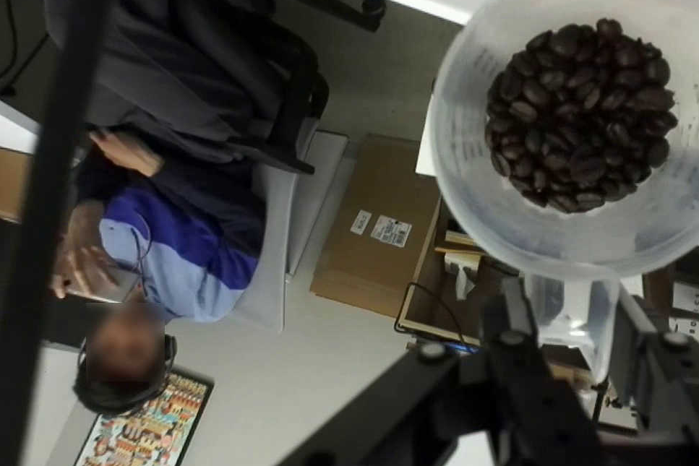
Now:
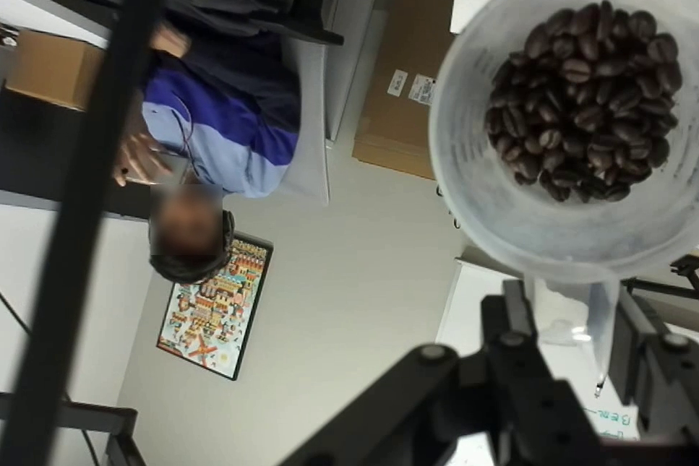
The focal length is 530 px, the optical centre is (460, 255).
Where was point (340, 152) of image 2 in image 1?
[298, 287]
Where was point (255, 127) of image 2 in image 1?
[215, 249]
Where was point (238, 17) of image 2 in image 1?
[214, 144]
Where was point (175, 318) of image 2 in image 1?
[87, 464]
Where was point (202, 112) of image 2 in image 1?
[162, 231]
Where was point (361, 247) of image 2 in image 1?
[309, 385]
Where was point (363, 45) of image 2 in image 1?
[330, 186]
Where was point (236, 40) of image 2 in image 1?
[209, 166]
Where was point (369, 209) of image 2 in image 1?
[322, 344]
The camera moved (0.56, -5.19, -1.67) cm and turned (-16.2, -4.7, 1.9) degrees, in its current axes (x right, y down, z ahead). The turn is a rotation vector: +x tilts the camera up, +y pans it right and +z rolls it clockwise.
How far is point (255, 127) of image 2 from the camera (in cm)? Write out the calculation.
In image 1: (215, 249)
Lens distortion: small
Corrected for the turn = (215, 249) rotated by (16.2, 4.7, -1.9) degrees = (255, 105)
Shift in y = 105 − 127 = -22 px
Pixels from centre = 105 − 255 = -150 px
Depth = (focal length × move down − pixels from centre × move ahead) / shift = (530 × (-5.19) − (-150) × (-1.67)) / (-22) = (-2750.7 − 250.5) / (-22) = -3001.2 / (-22) = 136.4 cm
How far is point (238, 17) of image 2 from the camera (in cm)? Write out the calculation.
In image 1: (214, 144)
Lens distortion: small
Corrected for the turn = (214, 144) rotated by (16.2, 4.7, -1.9) degrees = (237, -11)
Shift in y = -11 − 17 = -28 px
Pixels from centre = -11 − 255 = -266 px
Depth = (focal length × move down − pixels from centre × move ahead) / shift = (530 × (-5.19) − (-266) × (-1.67)) / (-28) = (-2750.7 − 444.22) / (-28) = -3194.92 / (-28) = 114.1 cm
